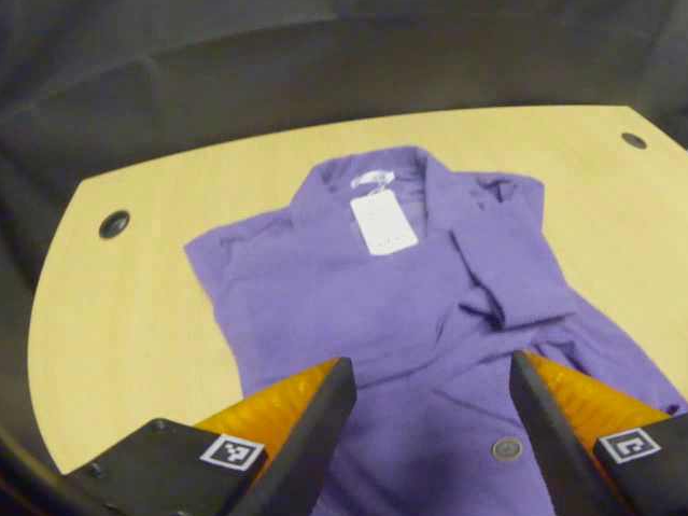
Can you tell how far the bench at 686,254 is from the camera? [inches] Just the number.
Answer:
10.9
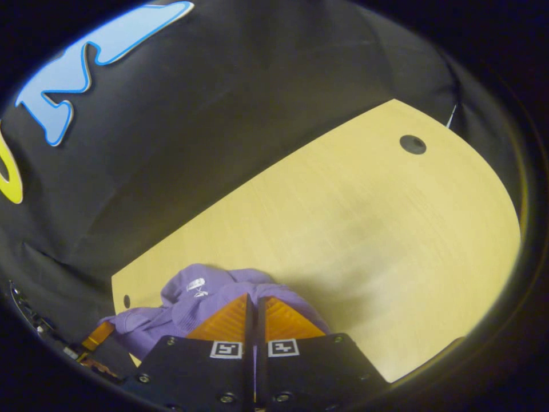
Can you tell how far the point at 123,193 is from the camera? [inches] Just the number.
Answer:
11.1
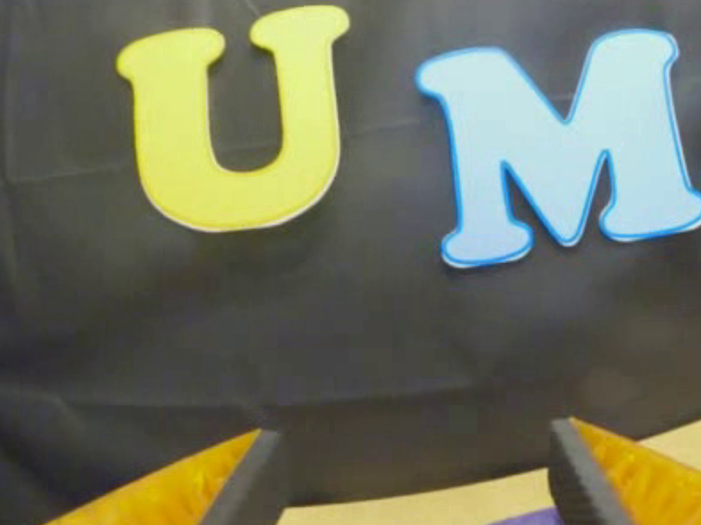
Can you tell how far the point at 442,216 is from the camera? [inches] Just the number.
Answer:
31.0
